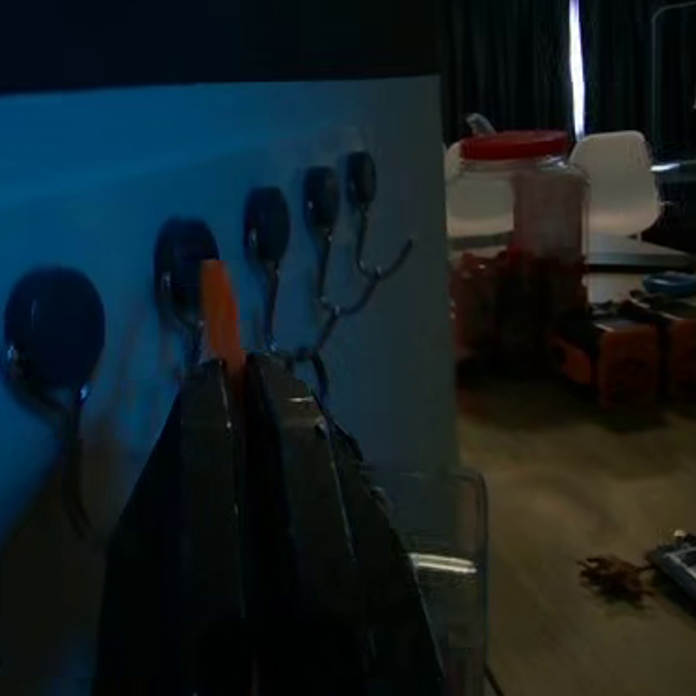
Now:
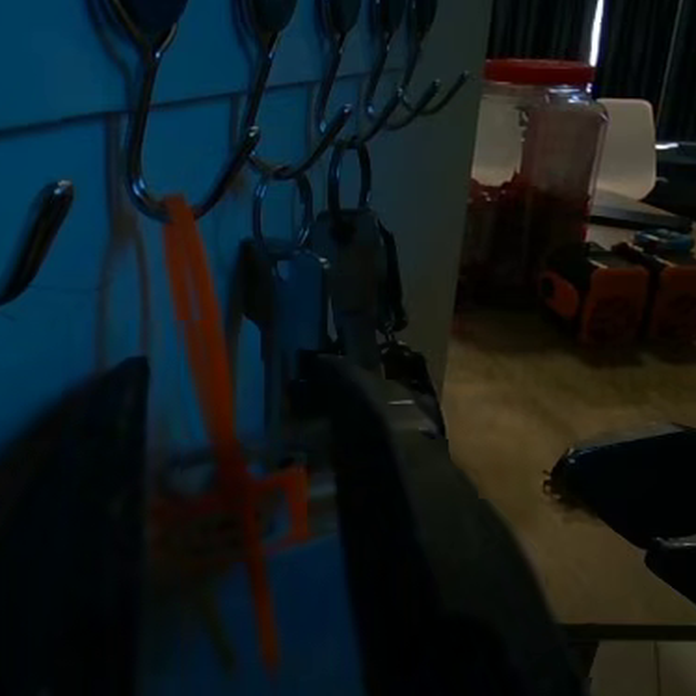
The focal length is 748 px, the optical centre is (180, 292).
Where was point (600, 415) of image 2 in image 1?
[631, 489]
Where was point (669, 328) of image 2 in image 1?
[689, 382]
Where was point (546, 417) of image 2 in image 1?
[576, 498]
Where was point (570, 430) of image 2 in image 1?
[602, 510]
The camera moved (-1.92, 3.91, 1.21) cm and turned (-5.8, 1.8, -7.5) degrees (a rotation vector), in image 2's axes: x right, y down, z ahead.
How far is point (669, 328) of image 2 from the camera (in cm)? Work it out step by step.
Same point in image 1: (689, 382)
Lens distortion: too large to triangulate
Depth ≈ 69.5 cm
